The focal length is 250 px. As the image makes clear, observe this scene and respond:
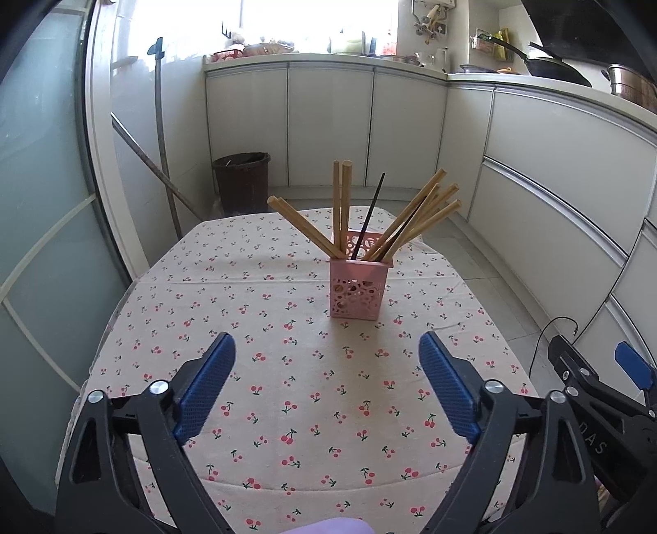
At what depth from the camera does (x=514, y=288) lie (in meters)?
0.77

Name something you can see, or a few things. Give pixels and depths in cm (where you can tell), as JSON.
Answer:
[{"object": "leaning pole", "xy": [161, 136], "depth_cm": 50.7}, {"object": "glass door", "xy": [41, 205]}, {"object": "pink perforated utensil holder", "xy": [356, 288], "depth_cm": 31.2}, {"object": "dark waste bin", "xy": [242, 180], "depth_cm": 93.4}, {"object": "cherry-print cloth", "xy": [288, 394], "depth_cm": 25.4}]

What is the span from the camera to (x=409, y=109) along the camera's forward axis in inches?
40.90

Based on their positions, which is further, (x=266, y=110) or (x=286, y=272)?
(x=266, y=110)

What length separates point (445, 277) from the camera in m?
0.43

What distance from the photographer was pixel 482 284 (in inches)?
32.42

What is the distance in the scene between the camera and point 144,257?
45.8cm

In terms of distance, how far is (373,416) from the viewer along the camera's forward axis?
0.23 metres

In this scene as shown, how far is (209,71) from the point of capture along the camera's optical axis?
824 millimetres

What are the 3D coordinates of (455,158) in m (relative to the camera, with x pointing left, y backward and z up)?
(-0.626, -1.052, 0.542)

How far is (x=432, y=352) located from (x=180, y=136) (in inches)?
41.35

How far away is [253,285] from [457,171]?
1.11 m

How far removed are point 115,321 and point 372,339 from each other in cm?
41.7

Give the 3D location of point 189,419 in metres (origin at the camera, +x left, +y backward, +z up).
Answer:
(0.044, -0.061, -0.048)

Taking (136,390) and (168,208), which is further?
(168,208)

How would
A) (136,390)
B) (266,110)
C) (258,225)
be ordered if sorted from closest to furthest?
(136,390), (258,225), (266,110)

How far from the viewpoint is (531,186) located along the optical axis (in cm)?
60.5

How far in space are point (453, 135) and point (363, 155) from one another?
1.585ft
